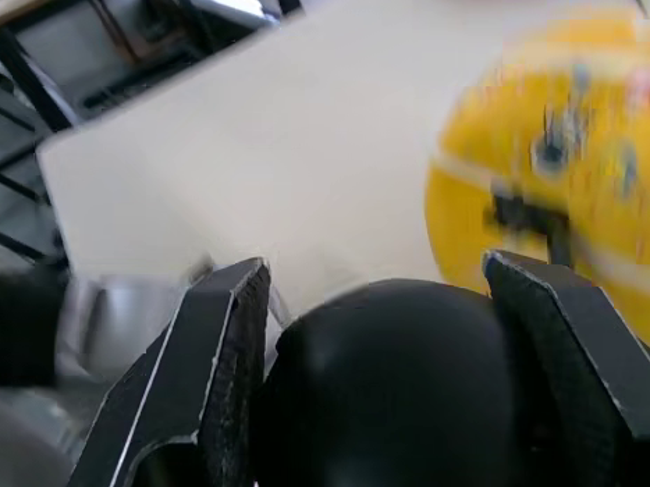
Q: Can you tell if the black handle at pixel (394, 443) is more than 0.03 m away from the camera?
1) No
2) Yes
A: 2
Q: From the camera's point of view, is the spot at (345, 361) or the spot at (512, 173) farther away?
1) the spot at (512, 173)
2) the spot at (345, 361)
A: 1
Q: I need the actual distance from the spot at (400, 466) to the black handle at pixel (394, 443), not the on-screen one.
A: 0.003 m
